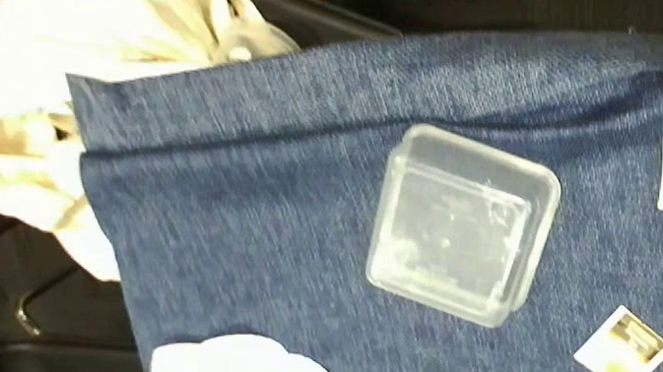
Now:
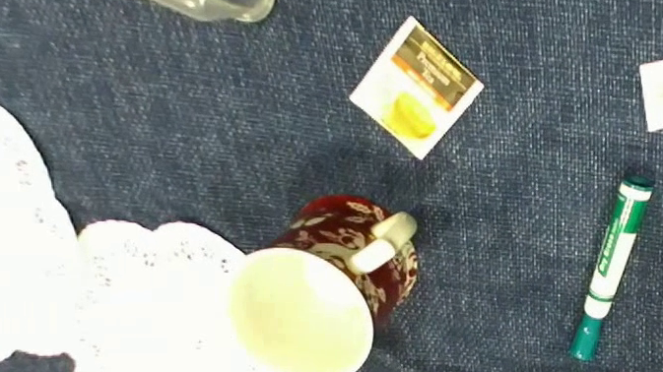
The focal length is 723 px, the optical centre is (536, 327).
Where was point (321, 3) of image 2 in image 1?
[558, 298]
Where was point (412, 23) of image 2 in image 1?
[622, 309]
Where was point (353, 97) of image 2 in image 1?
[575, 355]
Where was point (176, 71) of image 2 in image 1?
[449, 340]
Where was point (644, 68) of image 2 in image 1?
out of view
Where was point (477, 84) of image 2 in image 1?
out of view
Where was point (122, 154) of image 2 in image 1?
out of view
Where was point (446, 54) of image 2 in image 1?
[646, 328]
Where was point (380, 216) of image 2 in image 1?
out of view
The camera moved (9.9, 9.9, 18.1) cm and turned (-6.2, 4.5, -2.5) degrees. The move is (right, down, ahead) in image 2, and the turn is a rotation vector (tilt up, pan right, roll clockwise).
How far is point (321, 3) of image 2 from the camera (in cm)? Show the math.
Same point in image 1: (558, 298)
Lens distortion: small
Corrected for the turn = (558, 298) rotated by (6.2, -4.5, 2.5) degrees = (504, 219)
Disparity in y = 219 − 3 = 216 px
Pixels from centre = 219 − 327 = -108 px
Depth = (focal length × move down − pixels from centre × move ahead) / disparity = (723 × 9.9 − (-108) × 18.1) / 216 = (7157.7 − (-1954.8)) / 216 = 9112.5 / 216 = 42.2 cm
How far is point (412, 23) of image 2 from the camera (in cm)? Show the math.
Same point in image 1: (622, 309)
Lens distortion: small
Corrected for the turn = (622, 309) rotated by (6.2, -4.5, 2.5) degrees = (568, 233)
Disparity in y = 233 − 23 = 210 px
Pixels from centre = 233 − 327 = -94 px
Depth = (focal length × move down − pixels from centre × move ahead) / disparity = (723 × 9.9 − (-94) × 18.1) / 210 = (7157.7 − (-1701.4)) / 210 = 8859.1 / 210 = 42.2 cm
